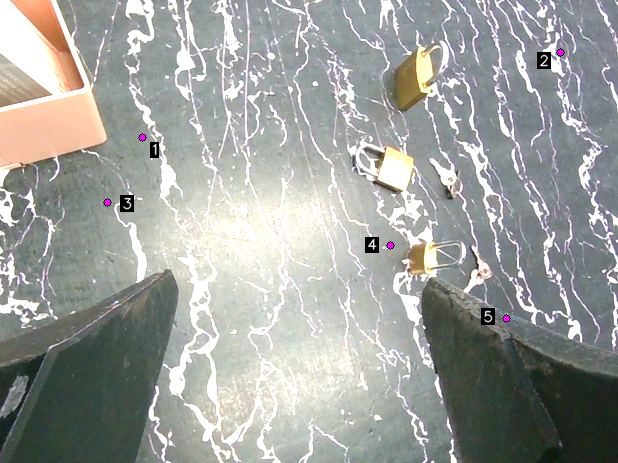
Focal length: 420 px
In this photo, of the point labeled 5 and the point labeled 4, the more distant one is the point labeled 4.
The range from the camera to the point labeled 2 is 52.5 centimetres.
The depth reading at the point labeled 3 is 32.8 centimetres.
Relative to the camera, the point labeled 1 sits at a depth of 34.4 centimetres.
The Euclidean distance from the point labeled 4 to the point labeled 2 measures 35.7 centimetres.
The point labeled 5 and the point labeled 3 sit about 30.9 centimetres from each other.
